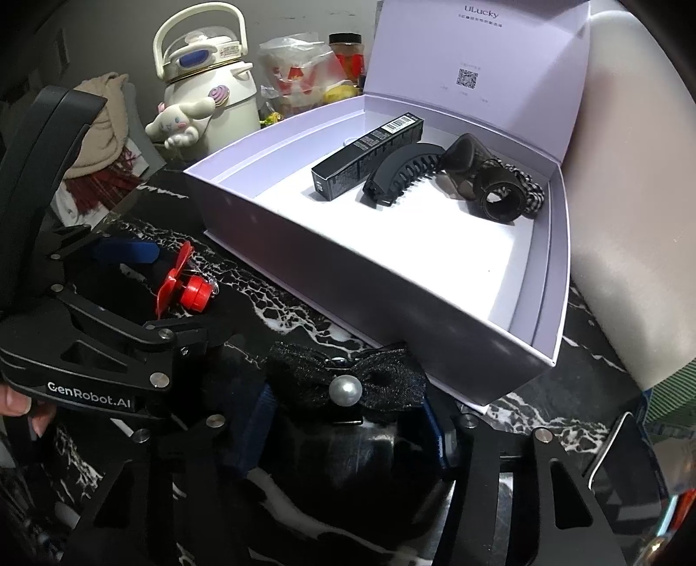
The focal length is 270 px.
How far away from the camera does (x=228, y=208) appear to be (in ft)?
0.443

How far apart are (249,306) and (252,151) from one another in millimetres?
123

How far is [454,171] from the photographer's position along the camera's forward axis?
191mm

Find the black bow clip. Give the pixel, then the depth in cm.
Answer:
(348,377), 9.0 cm

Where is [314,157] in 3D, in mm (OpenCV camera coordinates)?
(-28, -138, 239)

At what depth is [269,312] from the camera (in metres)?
0.149

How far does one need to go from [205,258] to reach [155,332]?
100 millimetres

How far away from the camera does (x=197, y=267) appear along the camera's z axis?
171 millimetres

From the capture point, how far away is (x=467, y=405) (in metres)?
0.114

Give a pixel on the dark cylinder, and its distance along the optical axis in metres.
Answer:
(500,198), 0.188 metres

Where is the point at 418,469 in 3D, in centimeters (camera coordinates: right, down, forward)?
(3.4, 7.8, 10.0)

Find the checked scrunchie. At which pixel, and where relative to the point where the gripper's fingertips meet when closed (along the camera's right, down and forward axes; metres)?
[529, 192], offset (0.160, -0.128, 0.049)

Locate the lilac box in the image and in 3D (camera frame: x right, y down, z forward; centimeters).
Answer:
(305, 257), at (-1.7, -1.8, 11.9)

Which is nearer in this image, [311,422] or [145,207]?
[311,422]

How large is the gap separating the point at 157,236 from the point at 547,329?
0.923ft

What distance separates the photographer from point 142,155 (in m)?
0.594

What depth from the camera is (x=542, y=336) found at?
0.086m

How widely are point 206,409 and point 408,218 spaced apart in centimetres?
18.1

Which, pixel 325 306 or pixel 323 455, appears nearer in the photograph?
pixel 323 455

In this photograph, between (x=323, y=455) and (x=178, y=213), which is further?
(x=178, y=213)

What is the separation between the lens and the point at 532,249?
0.166 m
